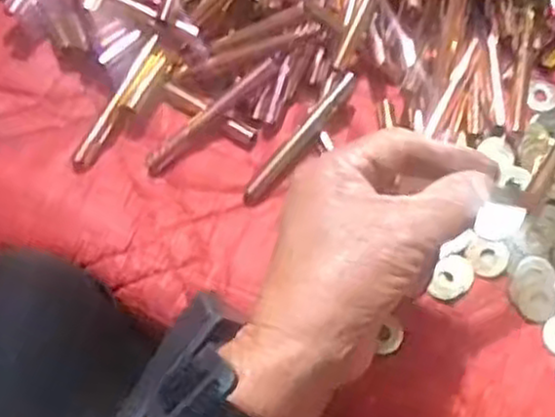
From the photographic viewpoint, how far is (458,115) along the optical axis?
1.420ft

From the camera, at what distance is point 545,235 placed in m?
0.398

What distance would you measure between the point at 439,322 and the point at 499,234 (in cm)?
5.9

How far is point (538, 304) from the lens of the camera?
0.387 m

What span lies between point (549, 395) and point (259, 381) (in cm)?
17.4

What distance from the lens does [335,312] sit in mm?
278

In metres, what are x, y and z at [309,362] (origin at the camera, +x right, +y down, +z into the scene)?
(0.012, 0.057, 0.277)

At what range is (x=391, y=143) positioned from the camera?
1.056 feet

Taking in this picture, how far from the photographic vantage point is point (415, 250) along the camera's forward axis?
288 mm

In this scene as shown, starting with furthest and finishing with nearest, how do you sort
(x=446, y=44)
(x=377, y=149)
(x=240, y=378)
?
(x=446, y=44) → (x=377, y=149) → (x=240, y=378)

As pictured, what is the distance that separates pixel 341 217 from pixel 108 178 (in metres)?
0.177

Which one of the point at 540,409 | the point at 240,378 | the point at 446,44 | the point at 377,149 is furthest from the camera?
the point at 446,44

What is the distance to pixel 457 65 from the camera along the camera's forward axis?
441 millimetres

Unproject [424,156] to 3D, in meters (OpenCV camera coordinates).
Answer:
(0.064, -0.022, 0.322)

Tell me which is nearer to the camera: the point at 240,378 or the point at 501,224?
the point at 240,378

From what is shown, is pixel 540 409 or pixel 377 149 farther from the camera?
pixel 540 409

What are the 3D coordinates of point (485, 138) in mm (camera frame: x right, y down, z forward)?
(120, -40, 429)

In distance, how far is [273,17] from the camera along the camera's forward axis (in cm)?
44.1

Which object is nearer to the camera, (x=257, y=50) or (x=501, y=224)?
(x=501, y=224)

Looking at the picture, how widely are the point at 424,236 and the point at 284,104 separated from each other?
0.175 metres

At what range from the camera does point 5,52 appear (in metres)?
0.459

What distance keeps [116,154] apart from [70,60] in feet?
0.221

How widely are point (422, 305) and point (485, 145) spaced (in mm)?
102
